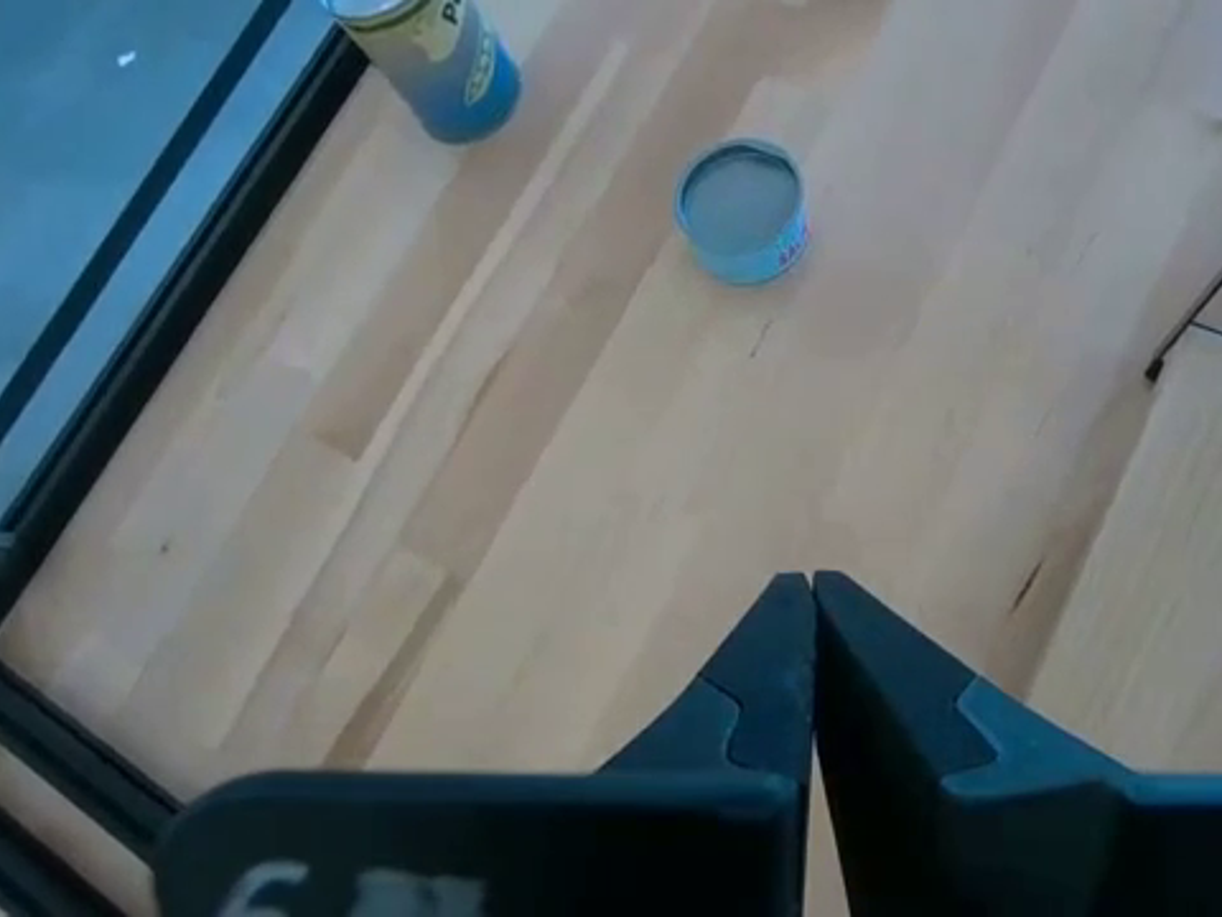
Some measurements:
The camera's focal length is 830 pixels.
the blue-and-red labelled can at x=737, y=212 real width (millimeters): 63
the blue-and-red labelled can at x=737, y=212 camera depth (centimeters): 41.2
